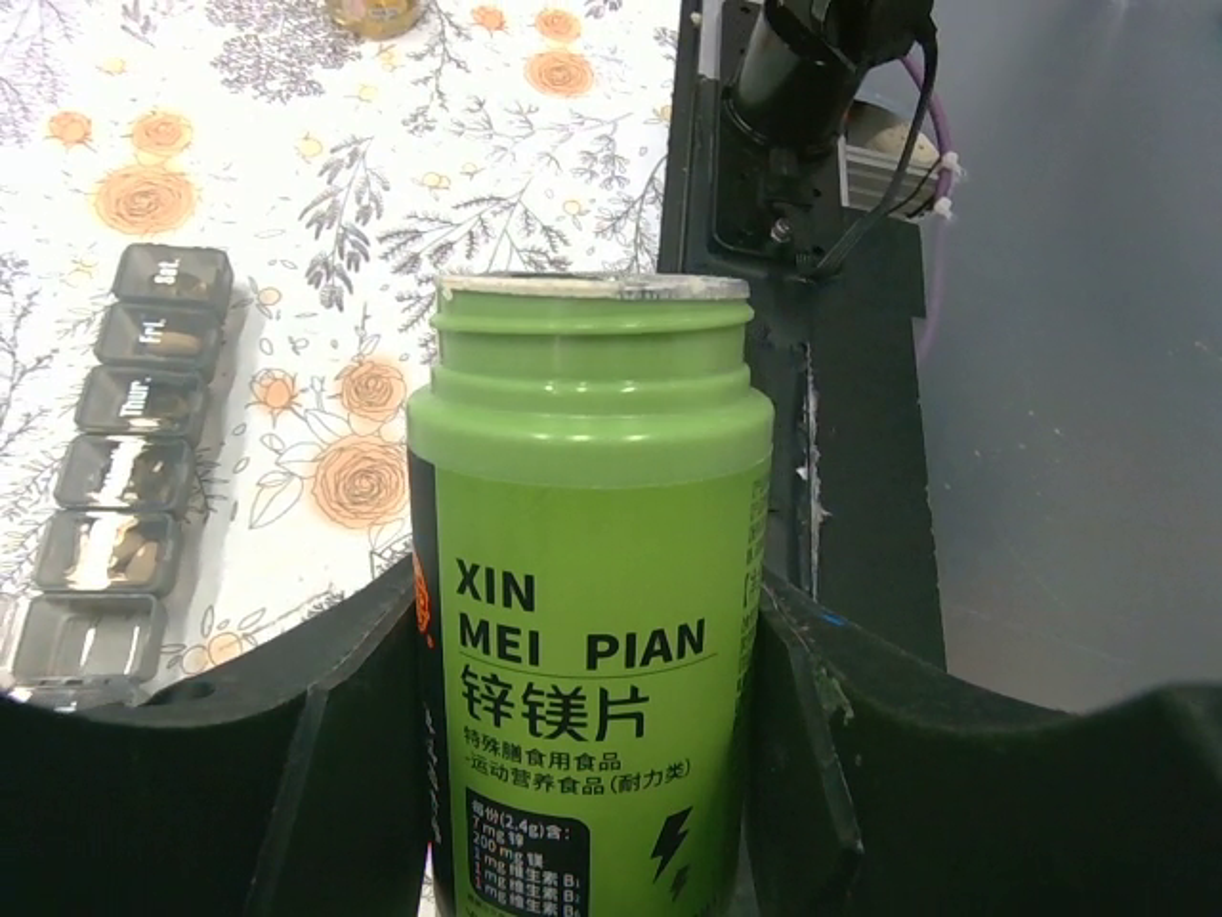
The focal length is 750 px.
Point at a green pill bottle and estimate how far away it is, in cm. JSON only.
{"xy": [592, 425], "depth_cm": 8.1}
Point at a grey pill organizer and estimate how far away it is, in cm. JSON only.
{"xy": [107, 568], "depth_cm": 24.5}
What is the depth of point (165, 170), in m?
0.340
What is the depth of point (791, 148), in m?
0.394
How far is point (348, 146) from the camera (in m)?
0.364
